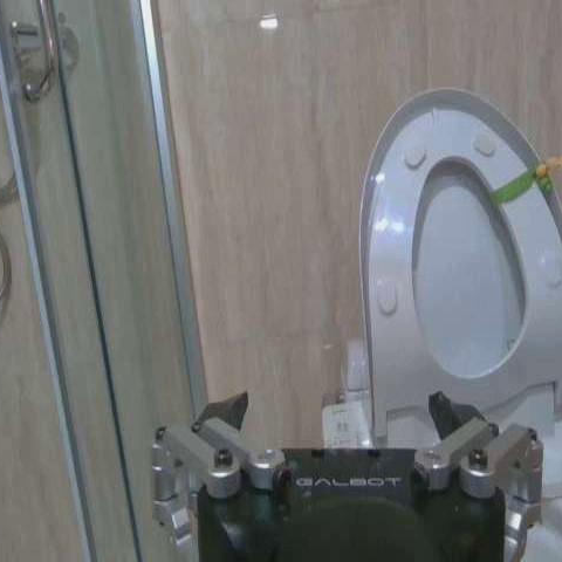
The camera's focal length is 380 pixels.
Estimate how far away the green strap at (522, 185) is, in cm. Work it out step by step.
Actual size: about 9.8 cm
Edge pixels: (494, 191), (551, 180)
Apparent size = sqrt((551 - 494)^2 + (191 - 180)^2) = 58 px
Distance = focal length * actual size / apparent size = 380 * 9.8 / 58 = 64.2 cm
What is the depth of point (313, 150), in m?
0.96
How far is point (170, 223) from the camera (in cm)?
93.5
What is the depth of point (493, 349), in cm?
73.6
